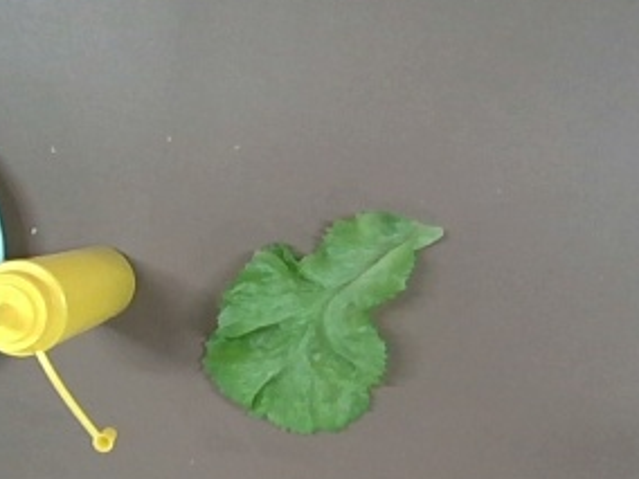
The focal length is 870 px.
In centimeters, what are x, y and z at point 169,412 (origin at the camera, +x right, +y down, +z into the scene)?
(-9.9, 11.5, 56.9)

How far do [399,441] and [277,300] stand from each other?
12.4 cm

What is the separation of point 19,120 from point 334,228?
21.0 cm

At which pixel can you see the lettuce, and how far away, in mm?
(316,322), 547 mm

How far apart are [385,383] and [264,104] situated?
19.3 cm

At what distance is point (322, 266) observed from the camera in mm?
548

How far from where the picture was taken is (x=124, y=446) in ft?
1.877

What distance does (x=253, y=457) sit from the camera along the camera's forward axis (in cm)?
56.8

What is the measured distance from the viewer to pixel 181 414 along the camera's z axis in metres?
0.569

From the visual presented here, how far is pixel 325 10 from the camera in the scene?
54.6 cm

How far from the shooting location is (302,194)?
555 millimetres

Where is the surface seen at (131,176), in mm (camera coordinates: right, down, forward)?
(-118, -39, 560)

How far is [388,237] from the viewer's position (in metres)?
0.547

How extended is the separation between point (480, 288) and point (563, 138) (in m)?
0.106

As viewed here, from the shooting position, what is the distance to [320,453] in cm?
56.6
